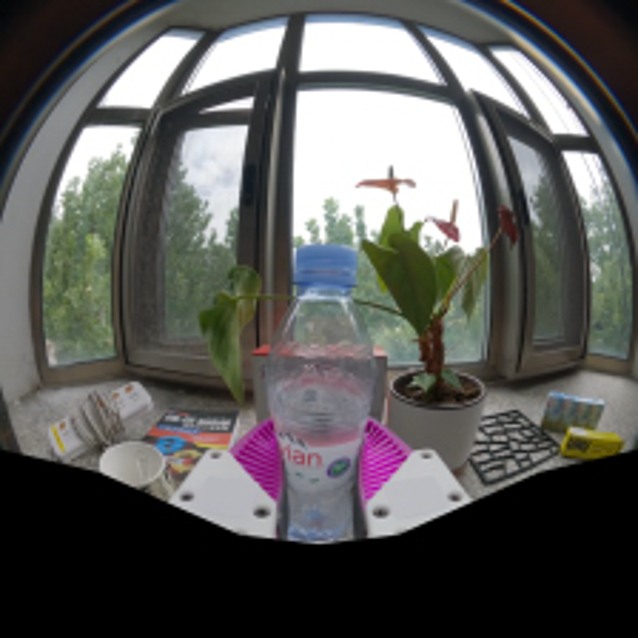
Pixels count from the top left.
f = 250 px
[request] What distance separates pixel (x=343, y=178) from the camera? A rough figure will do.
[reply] The camera is 0.67 metres from pixel (x=343, y=178).
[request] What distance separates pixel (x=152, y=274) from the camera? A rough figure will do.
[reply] The camera is 0.69 metres from pixel (x=152, y=274).
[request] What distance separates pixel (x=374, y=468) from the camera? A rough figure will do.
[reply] The camera is 0.09 metres from pixel (x=374, y=468).
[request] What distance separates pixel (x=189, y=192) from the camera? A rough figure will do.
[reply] The camera is 0.66 metres from pixel (x=189, y=192).
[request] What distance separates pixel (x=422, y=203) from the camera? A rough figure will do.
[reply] The camera is 0.66 metres from pixel (x=422, y=203).
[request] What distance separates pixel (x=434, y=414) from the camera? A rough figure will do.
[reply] The camera is 0.29 metres from pixel (x=434, y=414).
